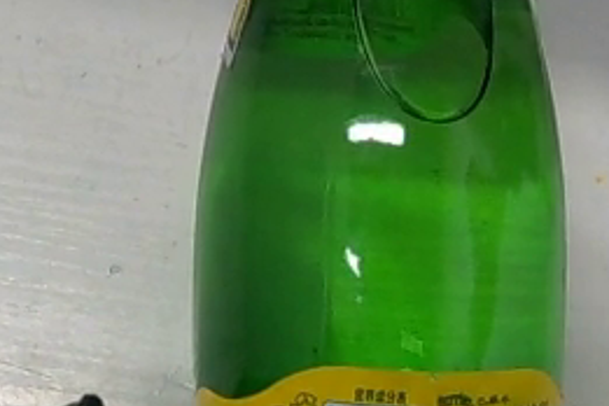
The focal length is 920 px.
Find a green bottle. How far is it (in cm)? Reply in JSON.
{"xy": [381, 267], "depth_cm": 13.9}
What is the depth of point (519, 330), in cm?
14.6
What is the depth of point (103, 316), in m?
0.203
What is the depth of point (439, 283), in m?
0.141
